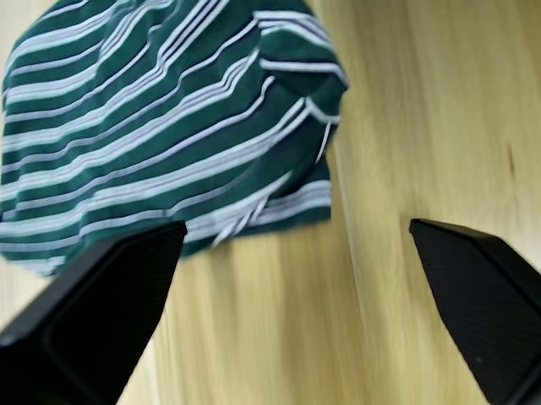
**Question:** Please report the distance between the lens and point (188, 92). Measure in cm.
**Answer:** 15.2

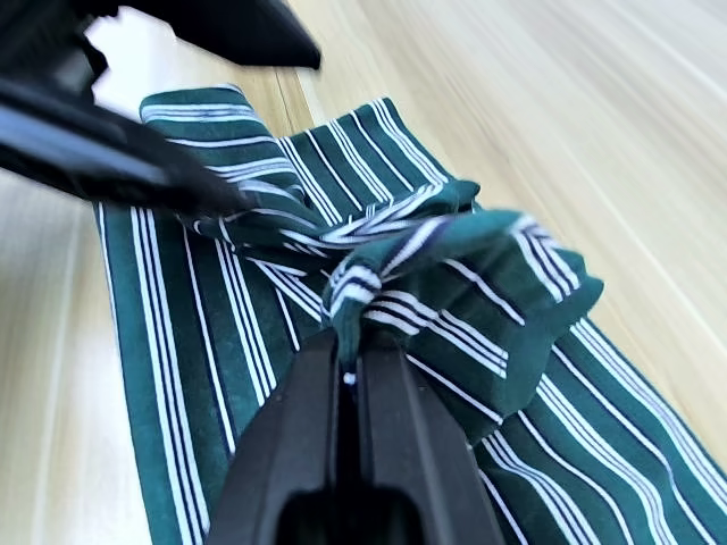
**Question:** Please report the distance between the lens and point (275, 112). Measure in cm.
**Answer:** 23.4

